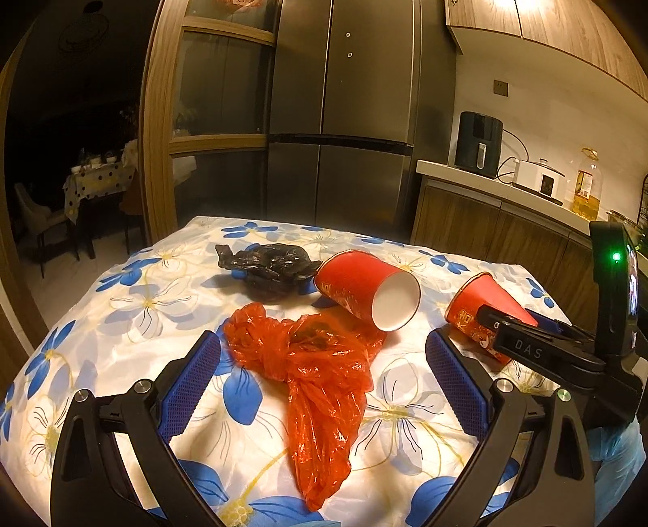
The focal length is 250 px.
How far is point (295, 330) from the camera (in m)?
0.15
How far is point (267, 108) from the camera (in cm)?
107.2
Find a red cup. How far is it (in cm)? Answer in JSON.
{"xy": [376, 291], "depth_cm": 18.7}
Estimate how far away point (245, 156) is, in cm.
116.6
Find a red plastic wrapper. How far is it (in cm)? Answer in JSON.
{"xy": [322, 354], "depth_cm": 13.6}
